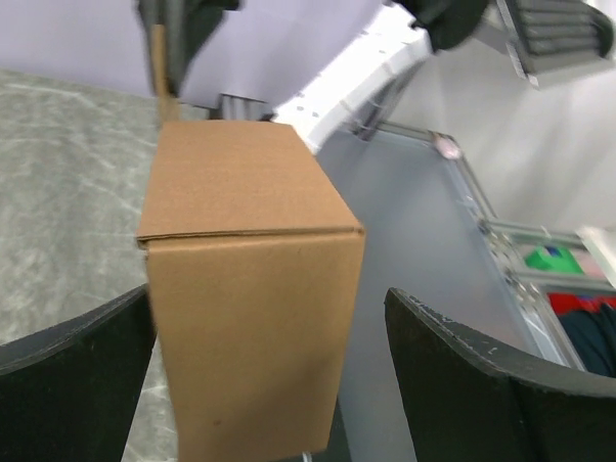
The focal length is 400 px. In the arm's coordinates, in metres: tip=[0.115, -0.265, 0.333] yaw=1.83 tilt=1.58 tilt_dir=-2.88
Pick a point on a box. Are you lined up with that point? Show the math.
Box: at (251, 237)
Going straight down, the gripper lands at: (271, 295)
Offset right in the image ≈ -0.017 m
Offset up in the image ≈ -0.015 m (measured parallel to the ground, though from here the point appears above the landing spot)
Image right, in the arm's axes = (cos(yaw), sin(yaw)) = (cos(1.83), sin(1.83)) = (-0.256, 0.967)
Image up, in the arm's axes = (-sin(yaw), cos(yaw)) = (-0.967, -0.256)
Move = offset right × image right + offset up × image up = -0.017 × (-0.256, 0.967) + (-0.015) × (-0.967, -0.256) = (0.019, -0.013) m
Target = tip + move = (0.115, -0.265) + (0.019, -0.013) = (0.134, -0.278) m
Distance to move = √(0.019² + (-0.013)²) = 0.023 m
Lined up (within 0.02 m)? 0.023 ≥ 0.02, so no
